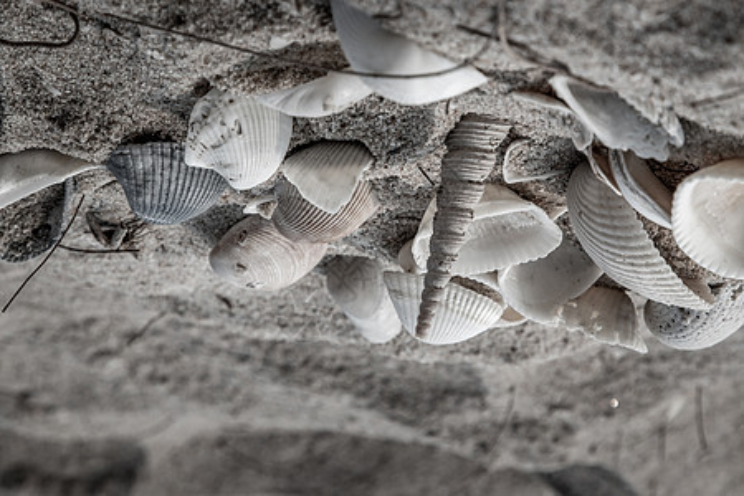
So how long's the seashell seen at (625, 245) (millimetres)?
48 mm
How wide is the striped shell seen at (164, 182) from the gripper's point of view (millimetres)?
32 mm
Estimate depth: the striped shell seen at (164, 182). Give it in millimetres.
346 mm
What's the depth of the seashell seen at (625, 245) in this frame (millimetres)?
327 mm
